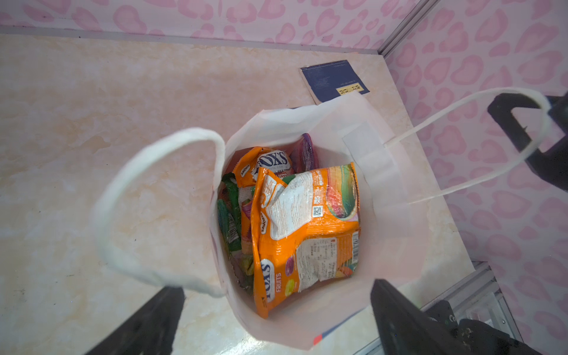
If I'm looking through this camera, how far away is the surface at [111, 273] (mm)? 313 millimeters
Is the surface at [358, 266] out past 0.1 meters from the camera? Yes
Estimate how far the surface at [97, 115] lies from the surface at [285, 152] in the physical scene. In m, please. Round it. 0.36 meters
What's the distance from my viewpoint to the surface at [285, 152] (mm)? 331 millimeters
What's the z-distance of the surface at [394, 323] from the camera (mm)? 78 millimeters
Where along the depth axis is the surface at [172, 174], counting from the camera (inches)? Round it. 15 inches
